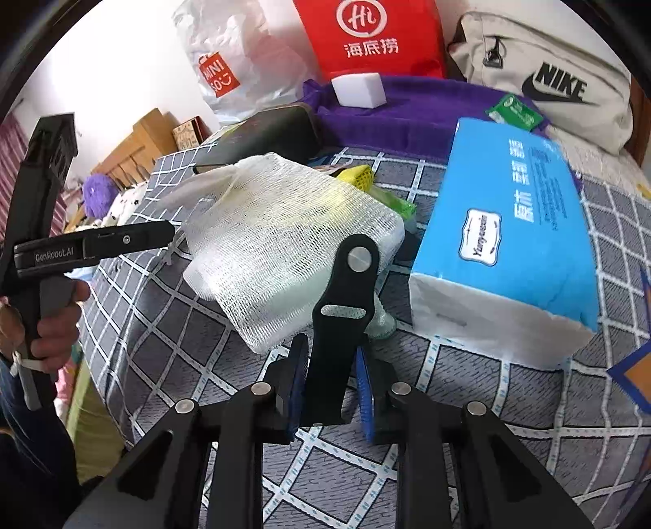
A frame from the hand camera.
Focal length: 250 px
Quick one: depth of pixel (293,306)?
Around 10.6 cm

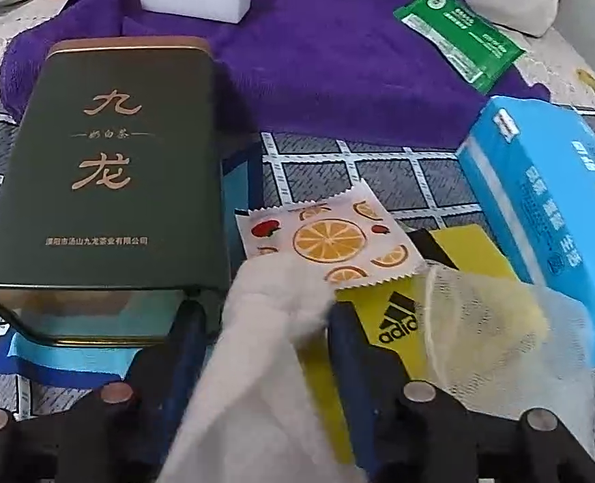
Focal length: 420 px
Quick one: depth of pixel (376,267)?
Around 15.3 cm

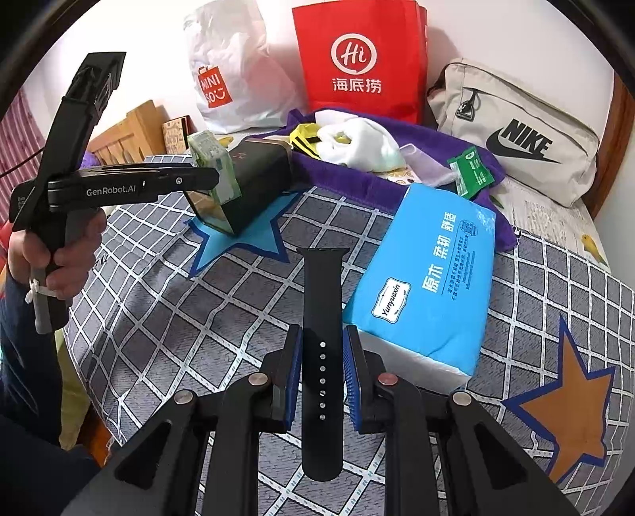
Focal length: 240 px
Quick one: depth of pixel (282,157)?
Around 26.9 cm

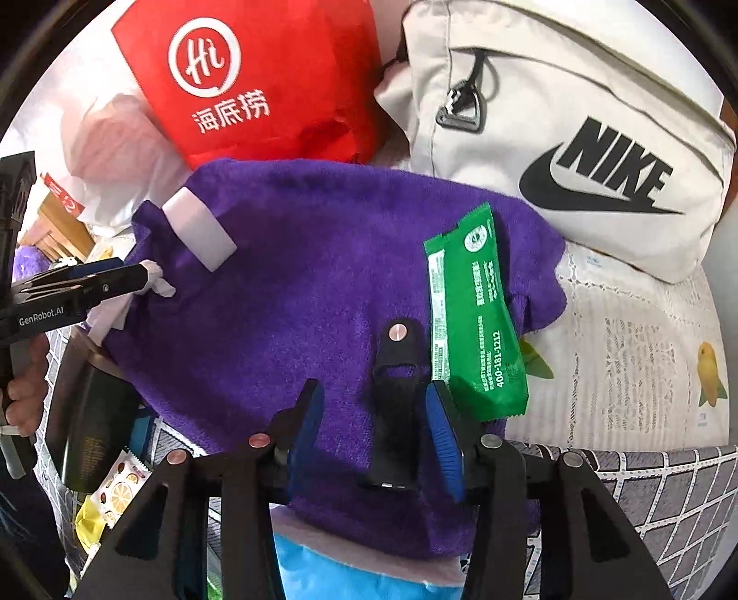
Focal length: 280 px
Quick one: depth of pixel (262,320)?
Around 17.8 cm

